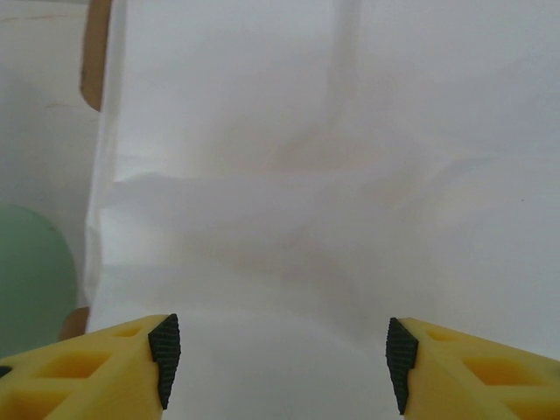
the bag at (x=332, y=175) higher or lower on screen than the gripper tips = higher
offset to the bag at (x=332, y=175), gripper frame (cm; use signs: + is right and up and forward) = (1.8, 2.7, 4.9)
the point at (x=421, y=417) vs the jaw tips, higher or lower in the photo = lower
